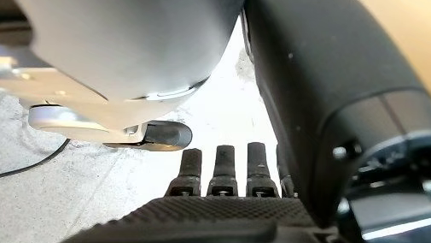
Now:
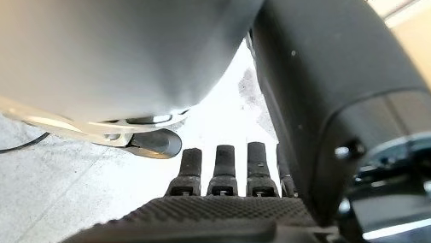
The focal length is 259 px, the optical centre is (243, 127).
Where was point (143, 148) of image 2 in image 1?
[157, 143]
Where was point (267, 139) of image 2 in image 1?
hidden
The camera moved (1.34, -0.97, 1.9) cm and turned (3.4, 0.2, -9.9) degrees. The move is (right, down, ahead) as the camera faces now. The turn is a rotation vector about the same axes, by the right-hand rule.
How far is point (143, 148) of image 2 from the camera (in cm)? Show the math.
In image 1: (157, 143)
Lens distortion: small
Without the rotation = (157, 143) rotated by (-3.4, -0.2, 9.9) degrees = (153, 143)
Shift in x = 153 - 143 = 10 px
Pixels from centre = 153 - 243 = -90 px
Depth = (focal length × move right - pixels from centre × move ahead) / shift = (259 × 1.34 - (-90) × 1.9) / 10 = (347.06 - (-171)) / 10 = 518.06 / 10 = 51.8 cm
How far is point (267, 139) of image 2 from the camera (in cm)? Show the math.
In image 1: hidden, so can't triangulate
Estimated depth ≈ 60.8 cm
